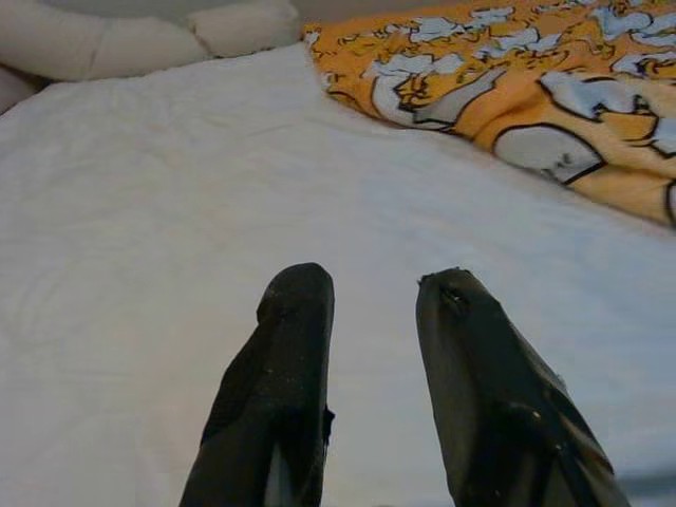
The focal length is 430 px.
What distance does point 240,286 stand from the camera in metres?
0.414

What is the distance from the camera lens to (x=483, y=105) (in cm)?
53.6

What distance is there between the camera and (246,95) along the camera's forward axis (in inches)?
32.99

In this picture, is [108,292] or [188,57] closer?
[108,292]

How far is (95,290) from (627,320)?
47.3 cm

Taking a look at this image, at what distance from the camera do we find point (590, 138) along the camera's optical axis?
1.418ft

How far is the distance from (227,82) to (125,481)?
806mm

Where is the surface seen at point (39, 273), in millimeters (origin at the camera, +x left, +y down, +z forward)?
(322, 16, 469)

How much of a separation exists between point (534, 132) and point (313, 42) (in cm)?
70.8

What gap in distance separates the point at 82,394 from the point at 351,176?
1.196ft

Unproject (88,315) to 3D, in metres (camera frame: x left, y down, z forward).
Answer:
(0.235, 0.053, 0.409)

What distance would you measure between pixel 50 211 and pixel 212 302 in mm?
330

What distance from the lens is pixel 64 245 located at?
505mm

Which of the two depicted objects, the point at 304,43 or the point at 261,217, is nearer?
the point at 261,217

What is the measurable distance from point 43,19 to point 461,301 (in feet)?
4.210

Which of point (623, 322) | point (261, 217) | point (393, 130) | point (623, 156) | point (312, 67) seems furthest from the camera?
point (312, 67)

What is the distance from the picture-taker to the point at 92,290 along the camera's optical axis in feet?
1.425

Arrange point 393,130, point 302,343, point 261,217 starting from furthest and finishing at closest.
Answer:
point 393,130
point 261,217
point 302,343

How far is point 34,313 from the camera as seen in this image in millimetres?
420

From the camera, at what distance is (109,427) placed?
0.317 m

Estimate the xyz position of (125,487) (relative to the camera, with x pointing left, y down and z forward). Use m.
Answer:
(0.139, 0.148, 0.284)

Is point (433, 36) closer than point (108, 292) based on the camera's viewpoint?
No

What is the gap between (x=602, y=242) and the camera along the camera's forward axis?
0.400m
